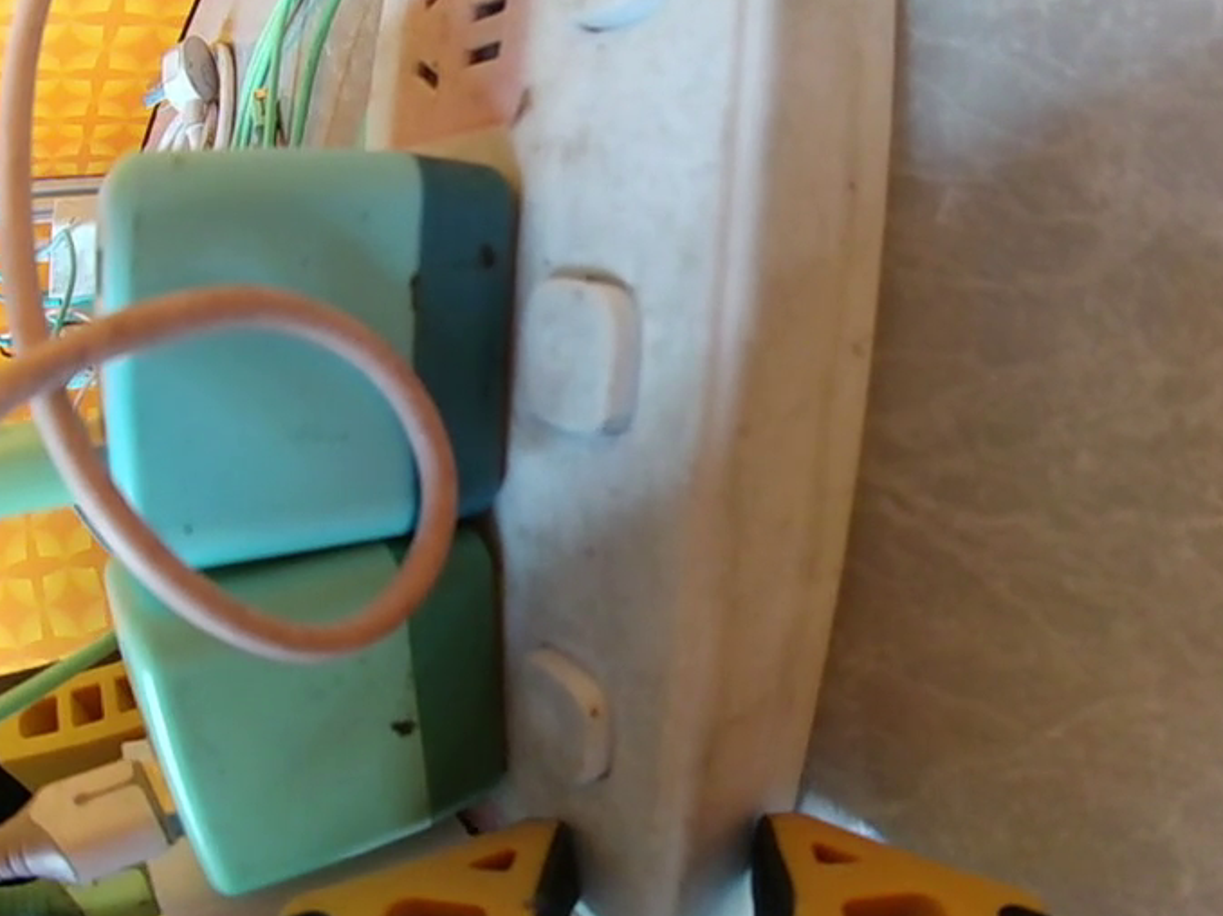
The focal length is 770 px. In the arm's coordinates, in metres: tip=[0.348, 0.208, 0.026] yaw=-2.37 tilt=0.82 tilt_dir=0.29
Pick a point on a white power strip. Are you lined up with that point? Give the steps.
White power strip: pixel (664, 24)
Where the gripper would land, going straight down: (679, 818)
Error right in the image ≈ 0.009 m
Error up in the image ≈ 0.091 m
Image right, in the arm's axes = (cos(yaw), sin(yaw)) = (cos(-2.37), sin(-2.37)) = (-0.717, -0.697)
Image up, in the arm's axes = (-sin(yaw), cos(yaw)) = (0.697, -0.717)
Move = error right * image right + error up * image up = 0.009 * (-0.717, -0.697) + 0.091 * (0.697, -0.717) = (0.057, -0.072) m
Goal = tip + move = (0.348, 0.208) + (0.057, -0.072) = (0.405, 0.136) m
Length of the move = sqrt(0.057^2 + (-0.072)^2) = 0.092 m
Lined up (within 0.02 m)? 0.092 >= 0.02, so no
